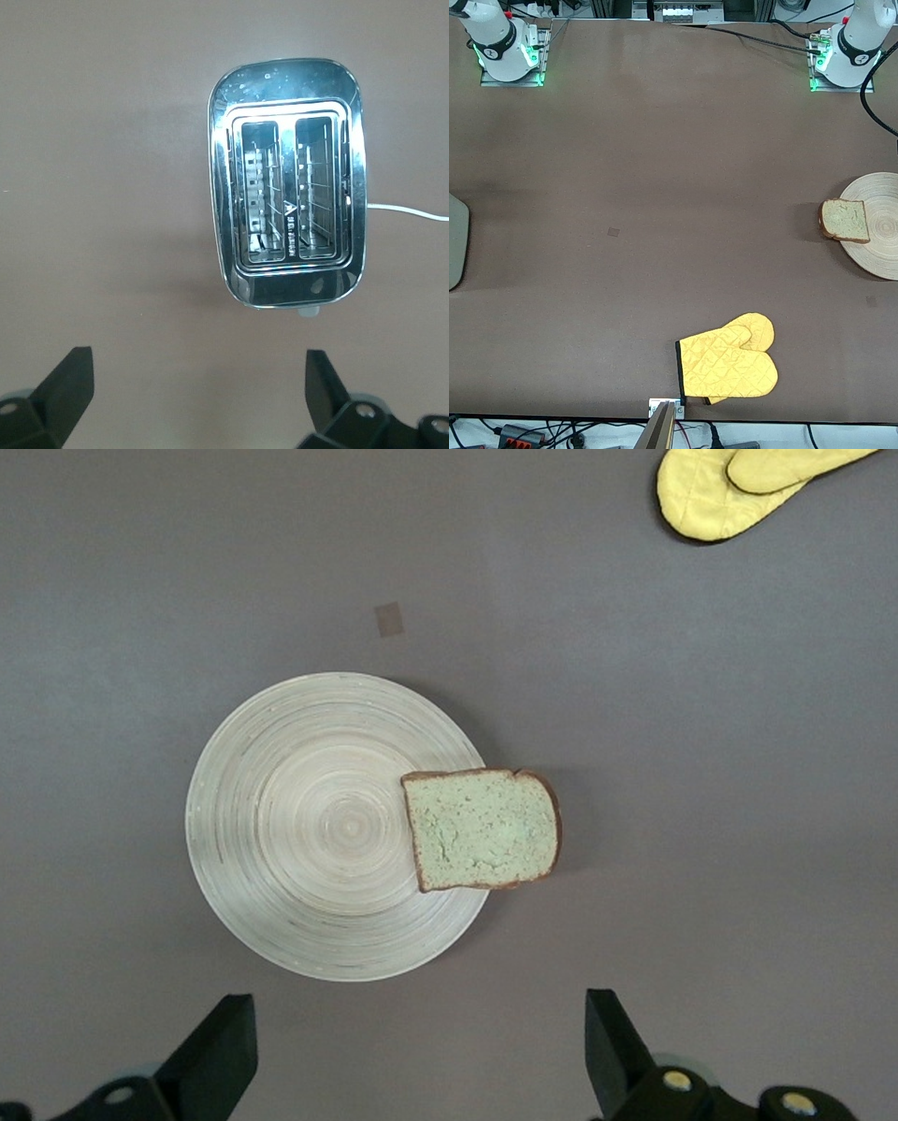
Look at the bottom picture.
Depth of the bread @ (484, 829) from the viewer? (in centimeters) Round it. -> 50 cm.
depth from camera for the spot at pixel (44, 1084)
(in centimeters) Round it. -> 62 cm.
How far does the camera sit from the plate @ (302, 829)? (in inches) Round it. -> 22 in.
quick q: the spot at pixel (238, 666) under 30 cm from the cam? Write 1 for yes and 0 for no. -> 0
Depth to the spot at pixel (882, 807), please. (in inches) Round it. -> 20 in.
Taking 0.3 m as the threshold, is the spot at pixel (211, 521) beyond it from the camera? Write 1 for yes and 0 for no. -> 1
